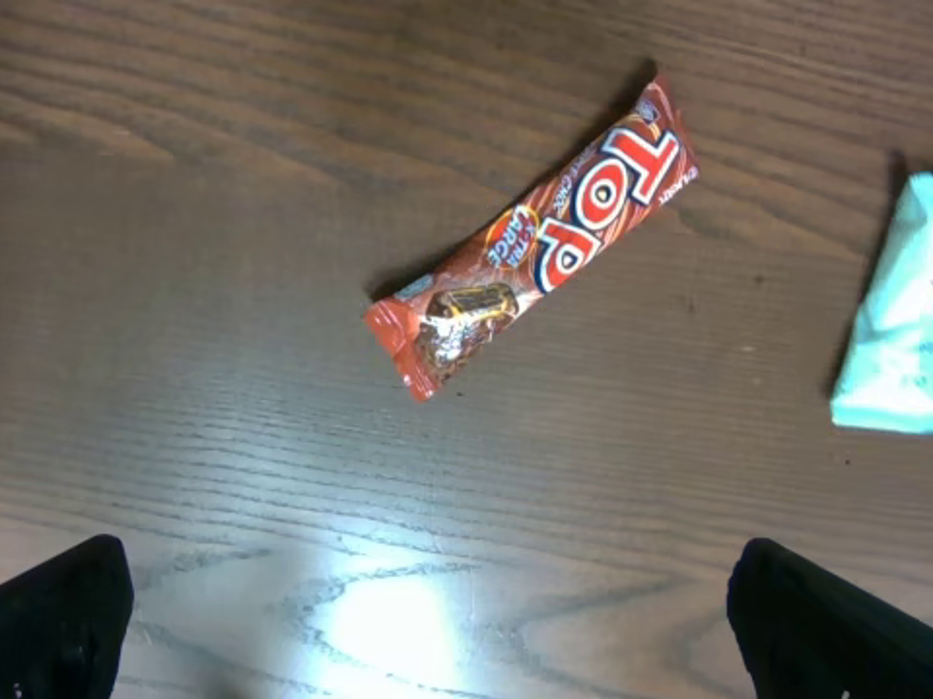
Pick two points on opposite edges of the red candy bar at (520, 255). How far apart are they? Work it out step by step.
Physical size ≈ 16.8 cm
Edges: (393, 358), (681, 126)
Size in the image = √((681 − 393)² + (358 − 126)²) = 370 px
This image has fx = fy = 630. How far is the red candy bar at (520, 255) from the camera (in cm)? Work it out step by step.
Distance = focal length × physical size / size in the image = 630 × 16.8 / 370 = 28.6 cm
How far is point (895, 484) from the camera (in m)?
0.344
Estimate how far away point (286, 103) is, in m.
0.286
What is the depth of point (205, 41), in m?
0.279
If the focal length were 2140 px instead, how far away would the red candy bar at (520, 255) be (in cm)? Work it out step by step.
Distance = focal length × physical size / size in the image = 2140 × 16.8 / 370 = 97.2 cm
